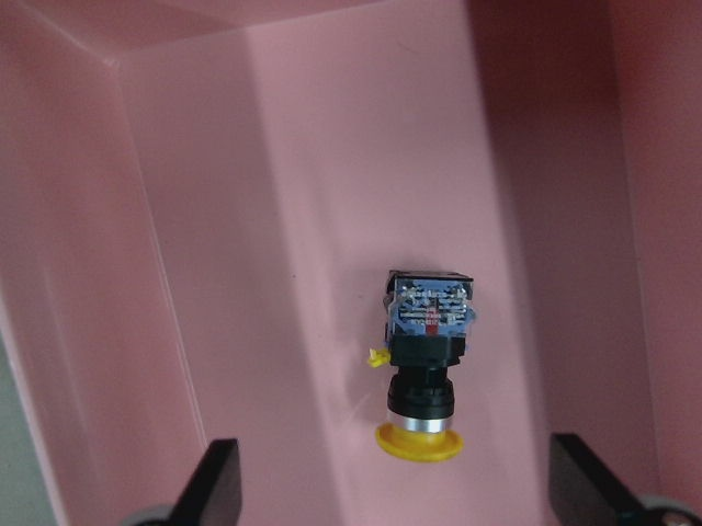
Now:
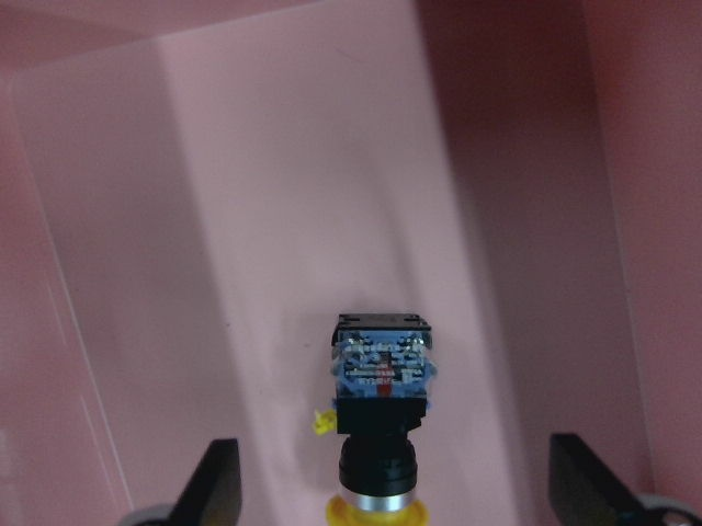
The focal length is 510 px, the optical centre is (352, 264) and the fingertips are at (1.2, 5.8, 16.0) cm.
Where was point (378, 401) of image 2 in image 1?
[426, 339]
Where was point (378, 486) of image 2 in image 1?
[423, 410]
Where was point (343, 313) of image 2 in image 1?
[394, 269]
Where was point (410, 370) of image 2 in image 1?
[454, 314]
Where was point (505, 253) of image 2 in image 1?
[533, 222]
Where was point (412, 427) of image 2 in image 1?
[453, 364]
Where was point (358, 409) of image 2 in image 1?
[408, 345]
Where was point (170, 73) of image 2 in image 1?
[256, 60]
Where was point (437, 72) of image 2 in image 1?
[482, 64]
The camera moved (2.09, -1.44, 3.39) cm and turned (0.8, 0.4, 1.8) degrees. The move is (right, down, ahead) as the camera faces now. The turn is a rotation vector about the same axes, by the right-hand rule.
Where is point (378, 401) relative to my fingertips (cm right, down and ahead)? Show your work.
Same point in image 1: (426, 339)
Lens distortion: small
Corrected for the turn = (426, 339) rotated by (-0.8, -0.4, -1.8) degrees = (425, 344)
Parallax in y = 344 − 401 = -57 px
Pixels from centre = 344 − 264 = 80 px
Depth = (focal length × move down − pixels from centre × move ahead) / parallax = (510 × (-1.44) − 80 × 3.39) / (-57) = (-734.4 − 271.2) / (-57) = -1005.6 / (-57) = 17.6 cm
Right of the camera = (x − centre x) × depth / focal length = (378 − 352) × 17.6 / 510 = 0.9 cm
Down from the camera = (y − centre y) × depth / focal length = (401 − 264) × 17.6 / 510 = 4.7 cm
From the fingertips = (right, down, depth) − fingertips = (0.9, 4.7, 17.6) − (1.2, 5.8, 16.0) = (-0.3, -1.1, 1.6) cm
Between the fingers? no
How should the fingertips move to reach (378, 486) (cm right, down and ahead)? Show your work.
Same point in image 1: (423, 410)
Lens distortion: small
Corrected for the turn = (423, 410) rotated by (-0.8, -0.4, -1.8) degrees = (424, 415)
Parallax in y = 415 − 486 = -71 px
Pixels from centre = 415 − 264 = 151 px
Depth = (focal length × move down − pixels from centre × move ahead) / parallax = (510 × (-1.44) − 151 × 3.39) / (-71) = (-734.4 − 511.89) / (-71) = -1246.29 / (-71) = 17.6 cm
Right of the camera = (x − centre x) × depth / focal length = (378 − 352) × 17.6 / 510 = 0.9 cm
Down from the camera = (y − centre y) × depth / focal length = (486 − 264) × 17.6 / 510 = 7.7 cm
From the fingertips = (right, down, depth) − fingertips = (0.9, 7.7, 17.6) − (1.2, 5.8, 16.0) = (-0.3, 1.9, 1.6) cm
Between the fingers? no
